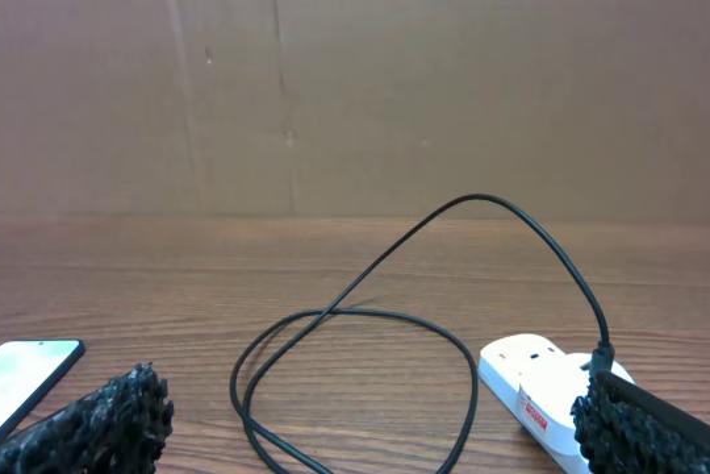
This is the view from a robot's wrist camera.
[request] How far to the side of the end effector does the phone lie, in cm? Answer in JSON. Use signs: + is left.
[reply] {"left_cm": 29.8}
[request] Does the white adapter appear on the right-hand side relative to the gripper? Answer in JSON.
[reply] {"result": true}
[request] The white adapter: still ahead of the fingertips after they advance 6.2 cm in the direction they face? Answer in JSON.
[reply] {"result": true}
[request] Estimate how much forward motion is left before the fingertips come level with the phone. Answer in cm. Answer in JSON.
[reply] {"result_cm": 19.0}
